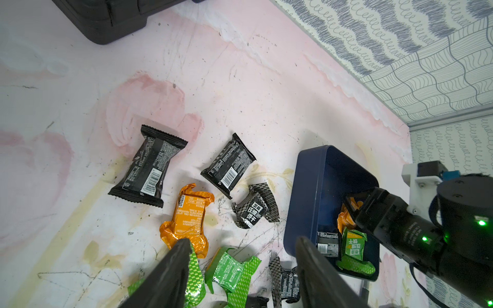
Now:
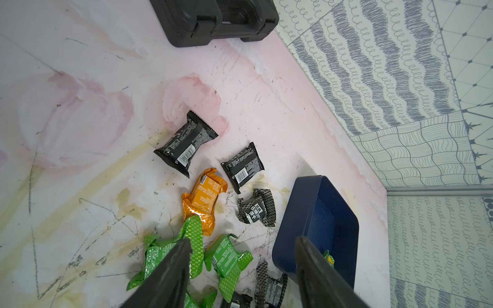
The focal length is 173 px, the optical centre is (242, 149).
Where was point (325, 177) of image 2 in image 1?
[331, 146]
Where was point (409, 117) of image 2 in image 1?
[432, 36]
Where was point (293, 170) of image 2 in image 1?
[293, 145]
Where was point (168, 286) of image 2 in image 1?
on the gripper
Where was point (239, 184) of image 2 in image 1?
[228, 188]
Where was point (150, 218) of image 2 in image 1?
[131, 262]
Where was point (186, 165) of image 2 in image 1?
[155, 194]
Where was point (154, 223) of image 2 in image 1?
[138, 265]
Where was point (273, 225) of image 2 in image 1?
[277, 220]
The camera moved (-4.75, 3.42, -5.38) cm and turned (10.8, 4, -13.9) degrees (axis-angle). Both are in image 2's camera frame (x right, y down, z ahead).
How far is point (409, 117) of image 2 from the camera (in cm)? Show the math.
Same point in image 1: (432, 36)
Lens distortion: small, but non-square pixels can throw off triangulation
Depth ≈ 53.4 cm
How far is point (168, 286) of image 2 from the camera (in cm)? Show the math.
Same point in image 1: it moves with the camera, so can't triangulate
Depth ≈ 7.1 cm
